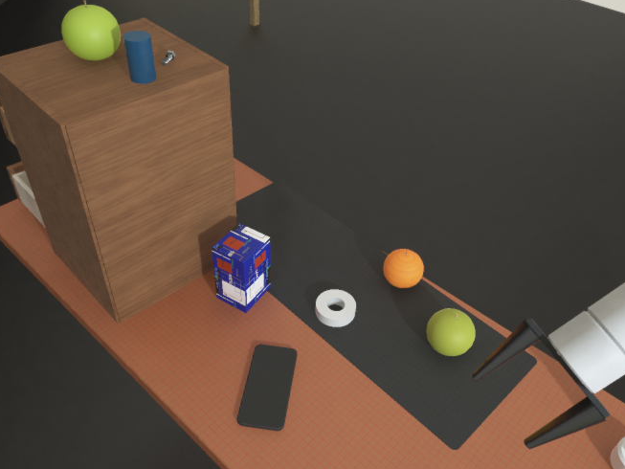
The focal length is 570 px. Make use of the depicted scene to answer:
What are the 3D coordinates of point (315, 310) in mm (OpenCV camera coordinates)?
(5, 137, 1028)

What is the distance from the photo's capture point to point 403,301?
105.6cm

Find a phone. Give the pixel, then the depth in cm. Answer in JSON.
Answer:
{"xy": [268, 388], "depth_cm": 89.7}

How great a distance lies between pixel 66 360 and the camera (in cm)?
189.9

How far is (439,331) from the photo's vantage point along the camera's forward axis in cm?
92.9

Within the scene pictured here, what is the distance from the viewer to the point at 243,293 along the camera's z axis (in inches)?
38.67

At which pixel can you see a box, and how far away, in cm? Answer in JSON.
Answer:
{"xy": [241, 267], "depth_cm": 94.1}

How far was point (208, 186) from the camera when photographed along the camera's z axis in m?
0.96

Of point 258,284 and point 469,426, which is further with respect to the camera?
point 258,284

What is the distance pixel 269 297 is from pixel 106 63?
47.5 cm

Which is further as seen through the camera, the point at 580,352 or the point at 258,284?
the point at 258,284

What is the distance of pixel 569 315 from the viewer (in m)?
2.15

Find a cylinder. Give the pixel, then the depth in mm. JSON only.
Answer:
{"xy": [140, 56], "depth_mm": 787}

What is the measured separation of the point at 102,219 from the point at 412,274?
53.5 cm

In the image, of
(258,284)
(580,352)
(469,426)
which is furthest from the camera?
(258,284)

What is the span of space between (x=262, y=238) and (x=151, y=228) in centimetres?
18.3

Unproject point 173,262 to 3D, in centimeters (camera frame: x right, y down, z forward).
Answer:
(-24.3, 5.0, 100.3)

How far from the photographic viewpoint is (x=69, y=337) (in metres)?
1.97

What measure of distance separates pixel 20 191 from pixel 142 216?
423 mm

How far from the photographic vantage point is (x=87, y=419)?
1.75 m
